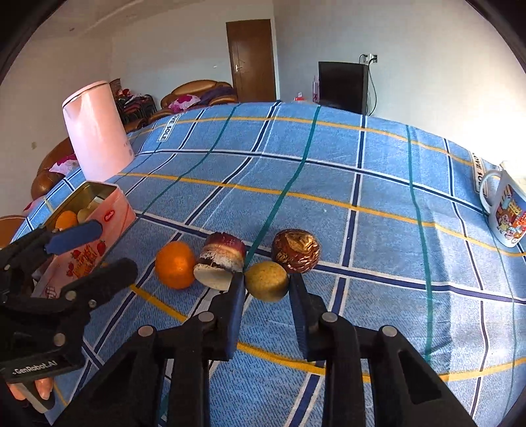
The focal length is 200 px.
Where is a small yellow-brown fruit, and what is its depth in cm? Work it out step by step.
Pixel: (267, 281)
Edges: (266, 261), (266, 302)
Span in the image = 302 - 261 = 41 px
Real span: about 2.4 cm
Depth = focal length * real span / span in the image = 200 * 2.4 / 41 = 11.7 cm
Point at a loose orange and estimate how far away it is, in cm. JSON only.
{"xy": [175, 264], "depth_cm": 13.3}
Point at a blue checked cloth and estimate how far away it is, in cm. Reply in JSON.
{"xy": [362, 184], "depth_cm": 22.6}
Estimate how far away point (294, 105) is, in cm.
30.4
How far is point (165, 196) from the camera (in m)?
0.240
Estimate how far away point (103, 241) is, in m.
0.174
